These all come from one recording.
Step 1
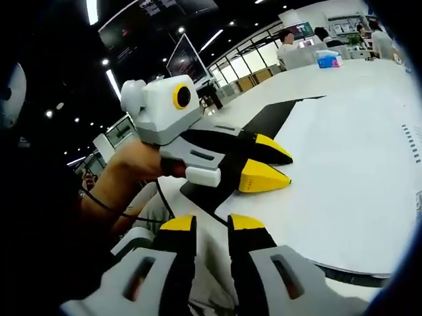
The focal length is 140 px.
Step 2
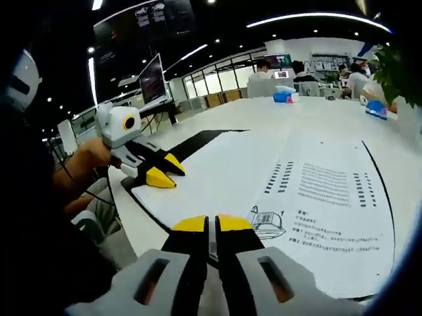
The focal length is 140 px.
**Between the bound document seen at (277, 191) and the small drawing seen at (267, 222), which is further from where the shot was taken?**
the bound document

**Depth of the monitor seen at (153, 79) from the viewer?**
23.8 in

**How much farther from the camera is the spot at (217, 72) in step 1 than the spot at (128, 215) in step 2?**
196.9 in

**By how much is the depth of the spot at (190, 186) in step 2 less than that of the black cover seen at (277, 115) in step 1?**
2.2 in

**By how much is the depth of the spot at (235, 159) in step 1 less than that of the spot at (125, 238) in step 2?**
5.3 in

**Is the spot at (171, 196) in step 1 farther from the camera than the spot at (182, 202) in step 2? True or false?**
true

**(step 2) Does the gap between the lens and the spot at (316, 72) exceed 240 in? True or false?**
false

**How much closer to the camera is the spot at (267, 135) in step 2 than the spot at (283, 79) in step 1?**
11.2 in

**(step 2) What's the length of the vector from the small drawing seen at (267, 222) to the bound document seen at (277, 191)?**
1.8 in

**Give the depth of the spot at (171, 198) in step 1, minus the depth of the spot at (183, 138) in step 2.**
-9.3 in

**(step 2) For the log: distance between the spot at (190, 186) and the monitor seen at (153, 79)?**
26.2 in

